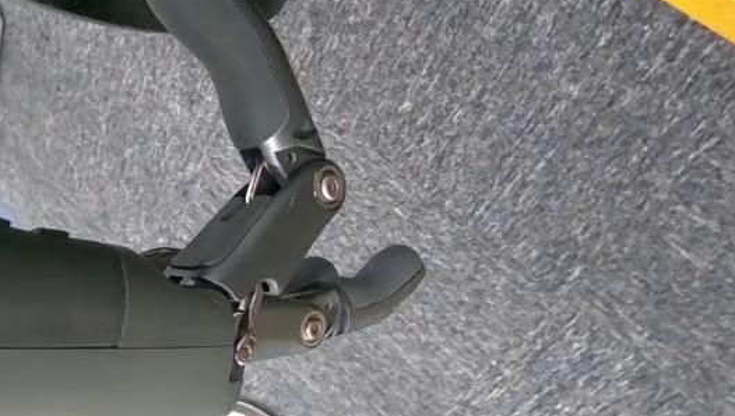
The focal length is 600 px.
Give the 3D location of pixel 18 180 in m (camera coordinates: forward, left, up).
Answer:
(1.272, 0.785, 0.060)

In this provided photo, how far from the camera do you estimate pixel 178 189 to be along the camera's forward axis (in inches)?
39.67

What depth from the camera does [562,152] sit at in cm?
65.4

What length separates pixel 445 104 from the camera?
697 millimetres

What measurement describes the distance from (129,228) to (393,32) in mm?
692

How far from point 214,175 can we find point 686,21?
0.668m

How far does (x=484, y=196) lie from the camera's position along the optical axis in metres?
0.717

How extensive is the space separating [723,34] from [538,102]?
16.7 cm

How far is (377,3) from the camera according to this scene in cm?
69.0

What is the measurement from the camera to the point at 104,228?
1.161m

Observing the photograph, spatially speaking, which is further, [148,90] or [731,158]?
[148,90]

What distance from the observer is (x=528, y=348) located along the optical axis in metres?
0.762

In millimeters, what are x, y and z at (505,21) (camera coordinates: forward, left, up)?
(632, -140, 192)

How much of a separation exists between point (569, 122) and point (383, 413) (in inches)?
20.88

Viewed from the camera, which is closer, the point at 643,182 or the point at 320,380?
the point at 643,182

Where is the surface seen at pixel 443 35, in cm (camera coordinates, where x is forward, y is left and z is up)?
(66.9, -8.2, 19.0)

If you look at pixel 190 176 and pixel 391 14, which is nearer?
pixel 391 14

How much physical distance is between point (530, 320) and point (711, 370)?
18.3 cm

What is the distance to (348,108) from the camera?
763 millimetres

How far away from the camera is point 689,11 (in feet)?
1.819

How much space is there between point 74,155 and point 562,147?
0.911m
